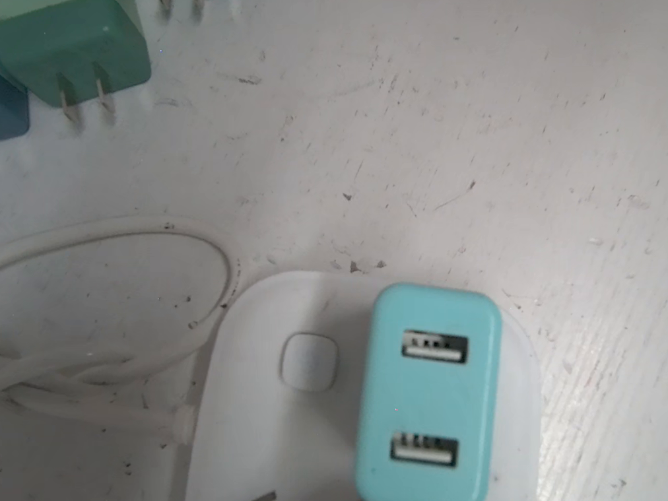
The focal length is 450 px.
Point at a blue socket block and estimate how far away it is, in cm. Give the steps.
Location: (427, 408)
Edges: (362, 394), (495, 407)
Apparent size = √((495 − 362)² + (407 − 394)²) = 134 px
Physical size ≈ 2.6 cm
Depth = focal length × physical size ÷ apparent size = 450 × 2.6 ÷ 134 = 8.7 cm
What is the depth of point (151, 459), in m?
0.153
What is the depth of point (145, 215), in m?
0.162
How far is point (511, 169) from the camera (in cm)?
17.0
